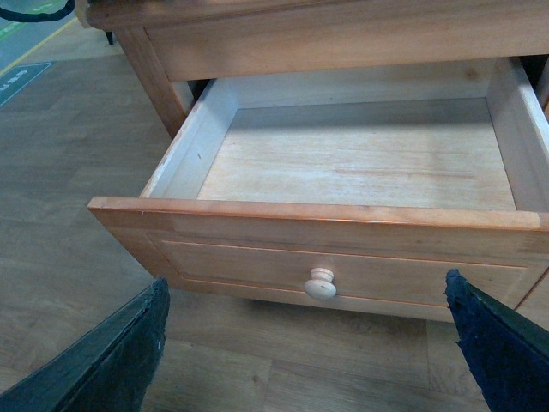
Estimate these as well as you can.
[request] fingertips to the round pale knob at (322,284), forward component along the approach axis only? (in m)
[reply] The round pale knob at (322,284): 0.116m.
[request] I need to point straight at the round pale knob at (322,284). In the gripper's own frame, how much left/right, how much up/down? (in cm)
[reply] Shift 2.7cm right and 10.5cm down.
